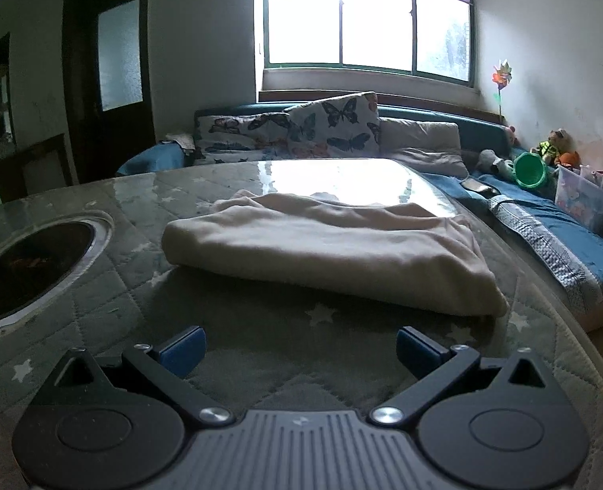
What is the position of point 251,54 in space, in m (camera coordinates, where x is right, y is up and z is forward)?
(-0.340, 1.308, 1.716)

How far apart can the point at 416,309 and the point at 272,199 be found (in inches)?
7.75

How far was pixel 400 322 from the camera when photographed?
0.203 meters

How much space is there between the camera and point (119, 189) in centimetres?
48.6

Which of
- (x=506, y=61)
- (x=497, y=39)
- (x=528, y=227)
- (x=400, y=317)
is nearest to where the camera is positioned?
(x=400, y=317)

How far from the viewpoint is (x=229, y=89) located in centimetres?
182.9

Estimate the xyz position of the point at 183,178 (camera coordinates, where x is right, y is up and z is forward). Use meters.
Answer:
(-0.216, 0.124, 0.507)

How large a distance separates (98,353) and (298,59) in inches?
110.81

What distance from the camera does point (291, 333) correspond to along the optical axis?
0.195 metres

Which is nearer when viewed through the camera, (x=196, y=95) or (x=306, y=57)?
(x=196, y=95)

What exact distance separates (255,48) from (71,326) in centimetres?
206.6

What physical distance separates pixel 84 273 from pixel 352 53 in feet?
9.288

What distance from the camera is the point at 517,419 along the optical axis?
43 millimetres

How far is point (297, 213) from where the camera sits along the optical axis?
0.317 metres

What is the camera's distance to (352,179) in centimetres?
47.9

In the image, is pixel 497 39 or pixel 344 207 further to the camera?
pixel 497 39

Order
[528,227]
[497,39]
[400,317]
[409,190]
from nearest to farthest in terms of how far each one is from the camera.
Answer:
[400,317] → [409,190] → [528,227] → [497,39]

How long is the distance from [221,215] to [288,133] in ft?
5.192

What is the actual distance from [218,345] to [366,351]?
0.097m

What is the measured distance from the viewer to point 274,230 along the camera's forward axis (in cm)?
27.2

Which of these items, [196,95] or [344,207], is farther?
[196,95]

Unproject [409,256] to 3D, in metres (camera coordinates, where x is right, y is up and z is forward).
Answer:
(0.080, -0.008, 0.211)

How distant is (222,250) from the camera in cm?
22.6
